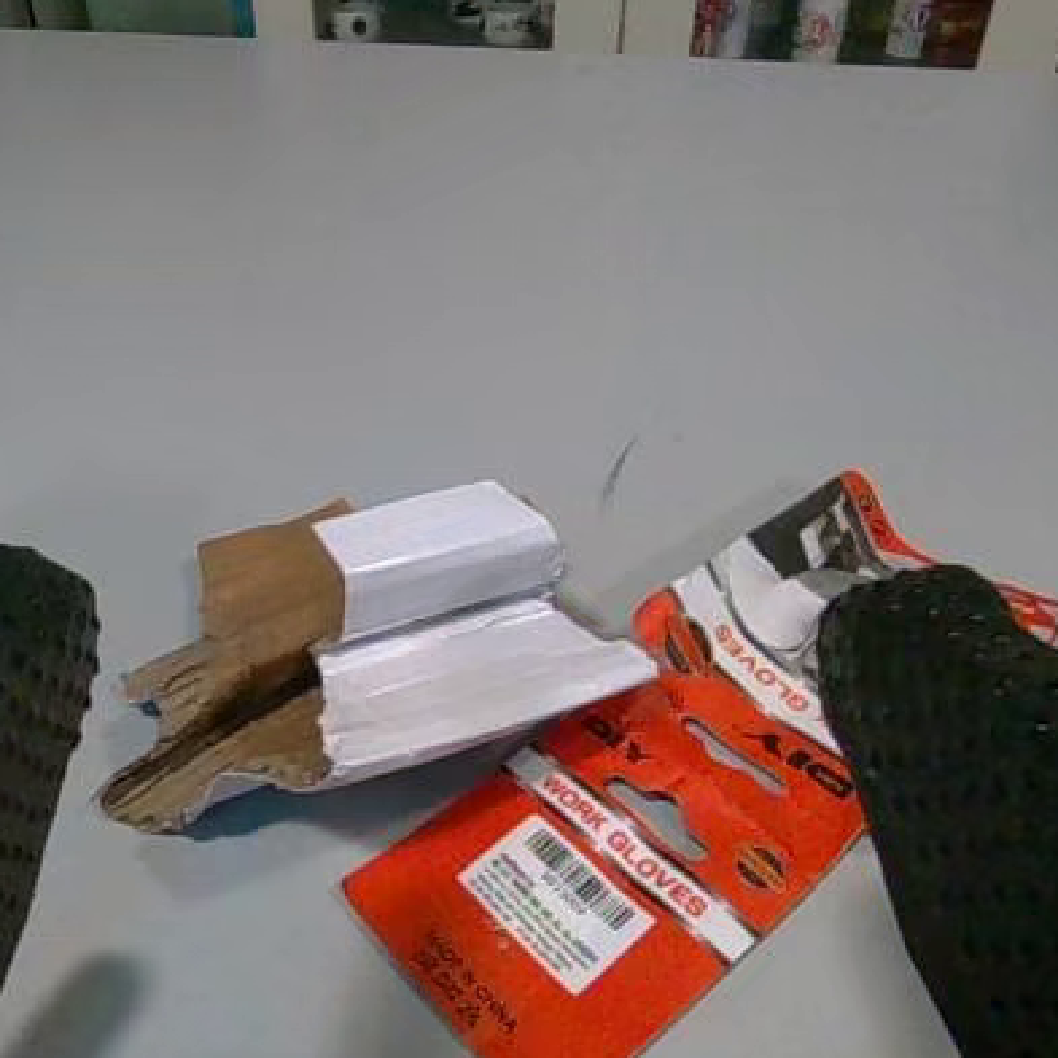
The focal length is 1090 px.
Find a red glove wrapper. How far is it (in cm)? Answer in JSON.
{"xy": [642, 868], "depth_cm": 19.6}
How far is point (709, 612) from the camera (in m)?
0.235
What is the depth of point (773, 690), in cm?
22.3
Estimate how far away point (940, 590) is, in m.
0.090
